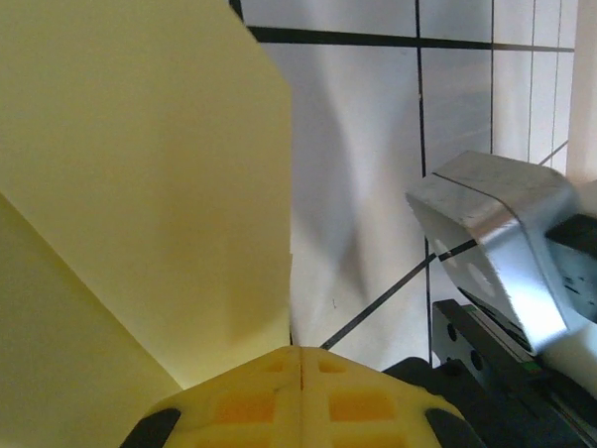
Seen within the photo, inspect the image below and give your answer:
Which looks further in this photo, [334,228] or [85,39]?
[334,228]

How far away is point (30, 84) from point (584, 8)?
58.8 centimetres

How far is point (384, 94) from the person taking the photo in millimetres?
149

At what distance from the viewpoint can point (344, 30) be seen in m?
0.128

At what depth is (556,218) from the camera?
0.078m

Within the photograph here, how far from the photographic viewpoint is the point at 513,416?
10.4 centimetres

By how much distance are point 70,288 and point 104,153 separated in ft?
0.088

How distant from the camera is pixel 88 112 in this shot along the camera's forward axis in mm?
72

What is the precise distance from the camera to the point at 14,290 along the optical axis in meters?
0.066

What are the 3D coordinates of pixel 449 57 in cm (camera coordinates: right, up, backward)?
(7.4, 8.1, -19.2)

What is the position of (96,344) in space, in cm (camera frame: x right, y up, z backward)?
(-4.1, -2.4, -7.8)

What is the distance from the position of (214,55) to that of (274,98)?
2.1 cm

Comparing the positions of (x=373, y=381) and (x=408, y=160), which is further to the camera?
(x=408, y=160)

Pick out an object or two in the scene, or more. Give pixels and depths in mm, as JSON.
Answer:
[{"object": "paper", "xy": [134, 182], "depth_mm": 80}]

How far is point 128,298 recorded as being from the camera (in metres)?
0.082

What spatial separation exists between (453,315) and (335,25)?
11.1cm

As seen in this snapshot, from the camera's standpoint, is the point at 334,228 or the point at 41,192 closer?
the point at 41,192

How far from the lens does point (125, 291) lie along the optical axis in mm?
81
